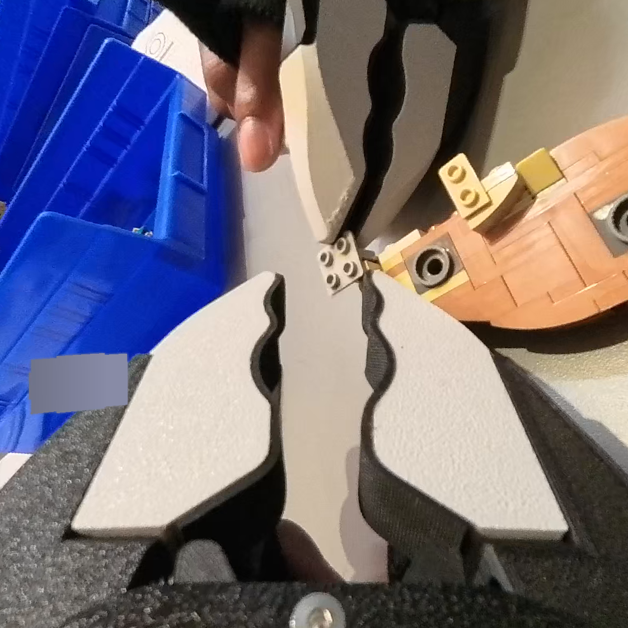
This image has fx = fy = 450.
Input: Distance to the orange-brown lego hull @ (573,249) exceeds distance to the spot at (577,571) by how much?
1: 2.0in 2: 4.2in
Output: 1
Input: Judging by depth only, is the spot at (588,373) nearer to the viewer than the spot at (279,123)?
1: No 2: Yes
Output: 2
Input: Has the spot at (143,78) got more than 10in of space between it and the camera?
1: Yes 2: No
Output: 1
